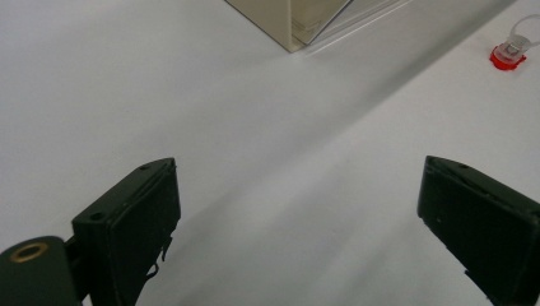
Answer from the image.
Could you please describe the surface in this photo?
A plain, pale grey or white surface
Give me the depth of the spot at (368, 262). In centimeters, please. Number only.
12
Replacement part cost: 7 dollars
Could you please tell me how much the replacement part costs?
7 dollars
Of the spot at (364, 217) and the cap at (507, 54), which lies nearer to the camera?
spot at (364, 217)
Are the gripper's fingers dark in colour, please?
Yes, they are.
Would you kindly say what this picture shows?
Two dark gripper fingers are open above a pale surface, with part of a beige, box-like object at the top and a small clear and red item at the upper right.
